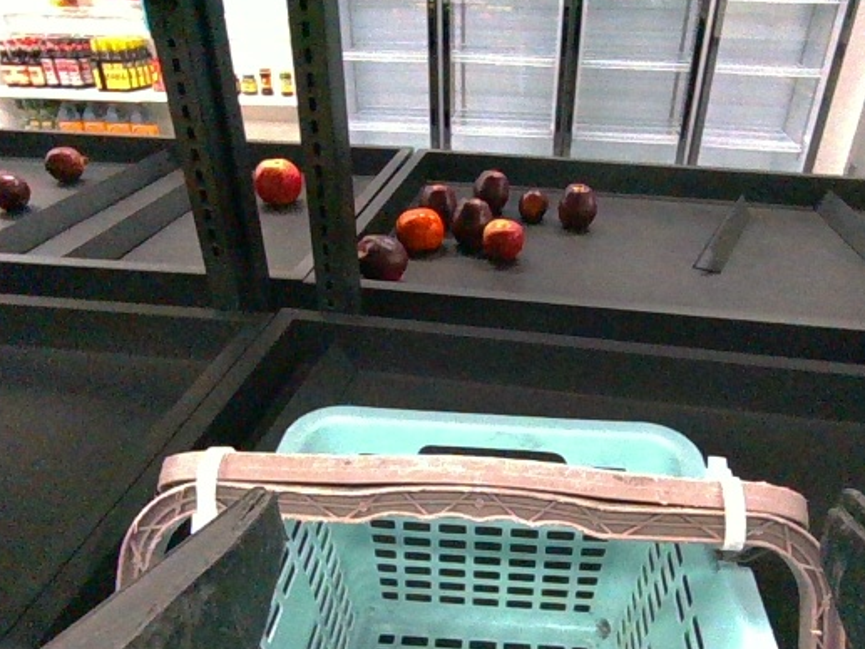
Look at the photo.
left/right shift for the brown handles at pixel [489, 502]:
0.8 cm to the left
